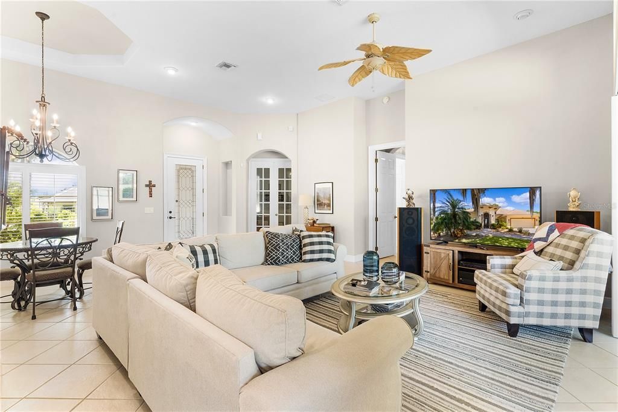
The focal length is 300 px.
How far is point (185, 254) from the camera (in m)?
2.530
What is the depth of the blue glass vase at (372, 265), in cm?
284.8
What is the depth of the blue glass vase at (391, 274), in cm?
276.0
